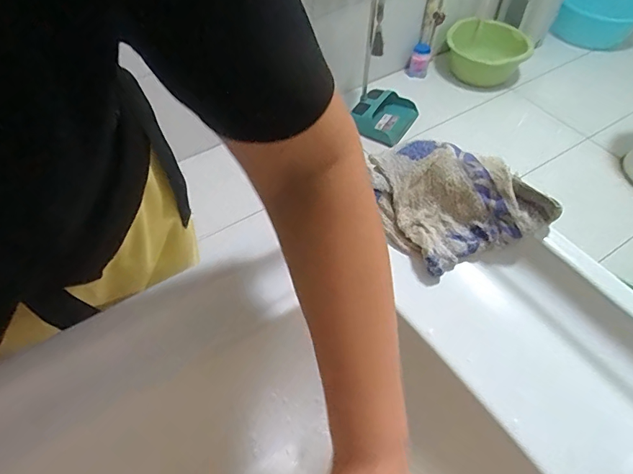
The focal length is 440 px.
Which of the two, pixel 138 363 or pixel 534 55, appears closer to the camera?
pixel 138 363

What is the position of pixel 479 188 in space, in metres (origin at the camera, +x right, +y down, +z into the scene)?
(0.159, -0.047, 0.426)

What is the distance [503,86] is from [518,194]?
1.730 meters

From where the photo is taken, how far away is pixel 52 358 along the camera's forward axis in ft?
1.319

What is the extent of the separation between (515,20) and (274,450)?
90.80 inches

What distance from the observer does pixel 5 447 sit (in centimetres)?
36.9

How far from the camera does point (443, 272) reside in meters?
0.405

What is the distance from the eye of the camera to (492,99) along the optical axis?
6.425 feet

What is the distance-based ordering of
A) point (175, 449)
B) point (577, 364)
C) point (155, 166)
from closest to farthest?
point (577, 364) → point (175, 449) → point (155, 166)

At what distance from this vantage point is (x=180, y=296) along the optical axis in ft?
1.390

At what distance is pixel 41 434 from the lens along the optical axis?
15.09 inches

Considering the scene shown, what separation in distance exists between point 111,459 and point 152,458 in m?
0.035

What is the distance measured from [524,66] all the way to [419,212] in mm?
2062

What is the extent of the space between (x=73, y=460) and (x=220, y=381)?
139 millimetres

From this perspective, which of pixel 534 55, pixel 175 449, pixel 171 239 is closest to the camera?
pixel 175 449

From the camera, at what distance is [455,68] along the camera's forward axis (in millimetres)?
1992

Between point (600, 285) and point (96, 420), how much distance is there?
463mm

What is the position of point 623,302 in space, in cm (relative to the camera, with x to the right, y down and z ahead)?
(25.4, 5.4, 36.1)

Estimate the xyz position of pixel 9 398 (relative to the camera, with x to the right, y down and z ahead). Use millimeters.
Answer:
(-268, 141, 381)

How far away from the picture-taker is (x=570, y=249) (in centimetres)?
39.7

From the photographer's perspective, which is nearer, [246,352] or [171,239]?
[246,352]

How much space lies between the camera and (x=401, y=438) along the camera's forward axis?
0.303 meters

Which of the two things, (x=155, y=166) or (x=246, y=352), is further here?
(x=155, y=166)
